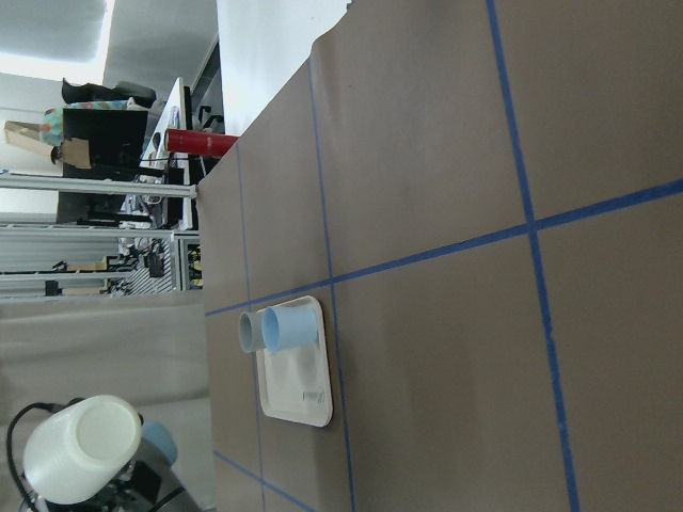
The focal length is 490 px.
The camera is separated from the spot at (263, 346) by 90.1cm.
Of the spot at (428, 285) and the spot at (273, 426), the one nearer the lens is the spot at (428, 285).
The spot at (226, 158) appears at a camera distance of 128.3cm.
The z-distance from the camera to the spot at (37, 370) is 175.3cm.
